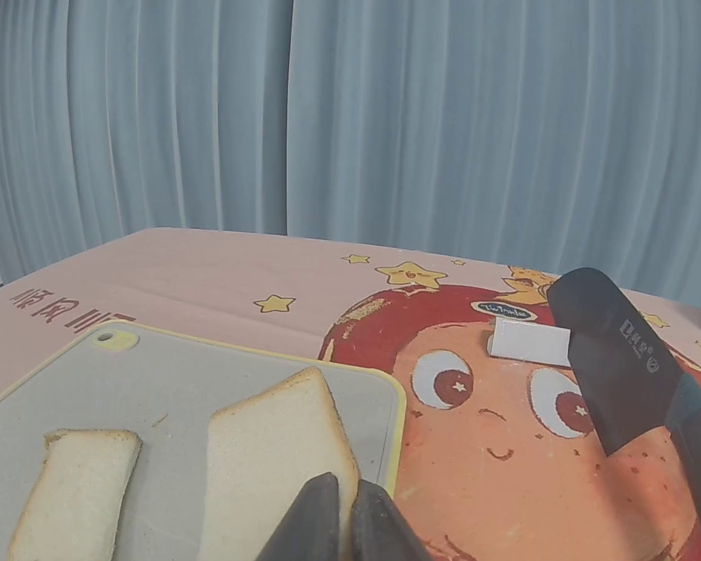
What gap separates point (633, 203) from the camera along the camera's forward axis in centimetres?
69.7

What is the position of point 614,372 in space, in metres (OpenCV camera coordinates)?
(0.154, 0.049, 0.149)

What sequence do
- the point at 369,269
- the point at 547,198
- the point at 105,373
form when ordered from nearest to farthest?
the point at 105,373 → the point at 369,269 → the point at 547,198

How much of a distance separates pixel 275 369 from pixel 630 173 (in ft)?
3.309

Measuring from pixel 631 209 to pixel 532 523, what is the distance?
968 millimetres

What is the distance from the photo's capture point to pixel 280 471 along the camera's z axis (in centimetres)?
9.2

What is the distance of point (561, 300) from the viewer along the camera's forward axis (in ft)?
0.748

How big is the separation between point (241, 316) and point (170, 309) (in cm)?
7.2

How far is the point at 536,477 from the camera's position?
124 millimetres

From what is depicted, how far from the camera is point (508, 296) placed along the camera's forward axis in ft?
1.061

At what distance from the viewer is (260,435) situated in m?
0.107

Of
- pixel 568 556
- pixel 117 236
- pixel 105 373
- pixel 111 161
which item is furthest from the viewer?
pixel 117 236

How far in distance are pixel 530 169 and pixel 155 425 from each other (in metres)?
0.938

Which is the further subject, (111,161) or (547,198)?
(111,161)

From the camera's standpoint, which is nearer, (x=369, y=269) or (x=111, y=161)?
(x=369, y=269)

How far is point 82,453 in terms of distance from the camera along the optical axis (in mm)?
107

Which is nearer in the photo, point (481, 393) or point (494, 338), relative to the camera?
point (481, 393)

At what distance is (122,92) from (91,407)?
1468 millimetres

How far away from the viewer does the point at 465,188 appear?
85.4 centimetres

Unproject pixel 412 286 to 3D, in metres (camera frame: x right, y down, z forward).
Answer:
(0.065, 0.006, 0.336)

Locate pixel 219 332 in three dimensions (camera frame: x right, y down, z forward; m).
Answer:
(-0.102, 0.039, 0.236)

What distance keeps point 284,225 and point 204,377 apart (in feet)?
2.956

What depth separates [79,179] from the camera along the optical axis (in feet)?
4.100
